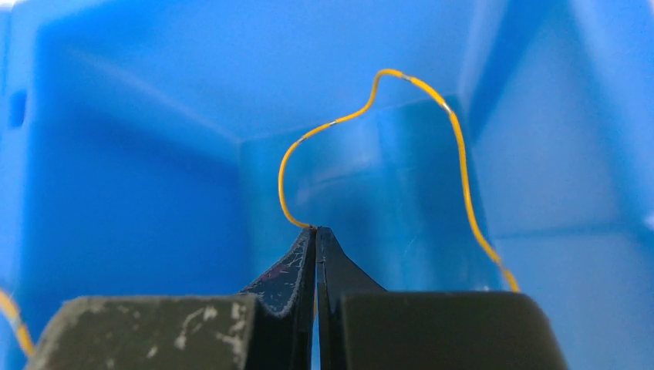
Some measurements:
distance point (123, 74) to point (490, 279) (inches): 6.8
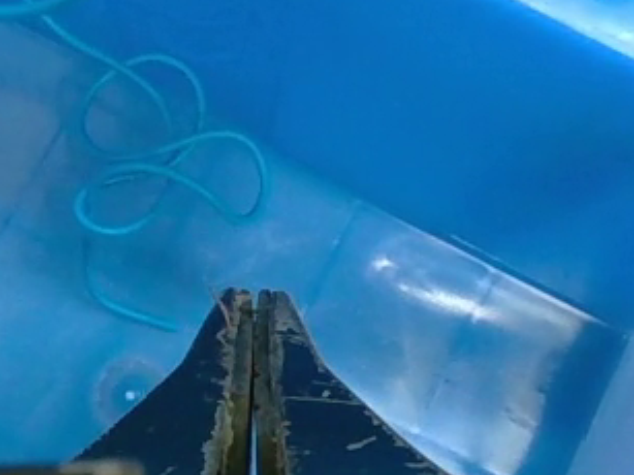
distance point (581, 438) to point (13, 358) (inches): 5.0
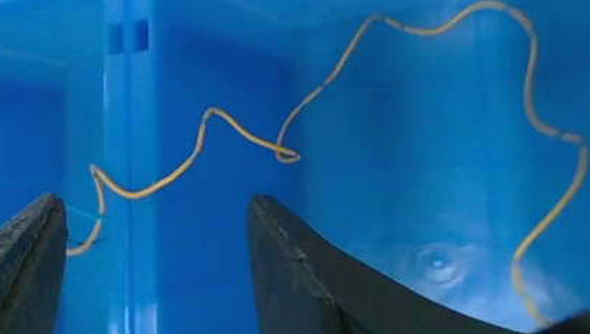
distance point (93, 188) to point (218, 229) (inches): 5.8
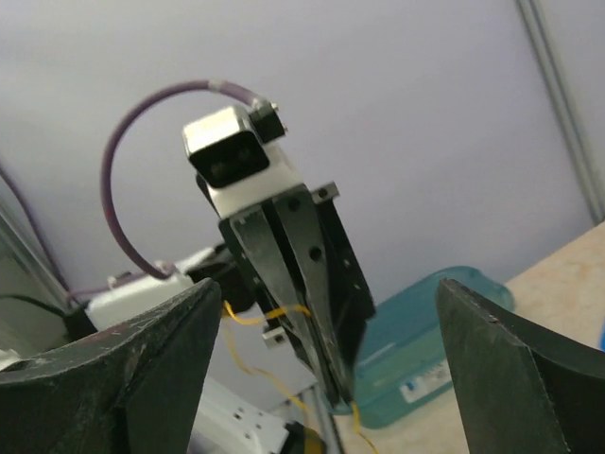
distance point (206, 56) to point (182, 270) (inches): 18.1
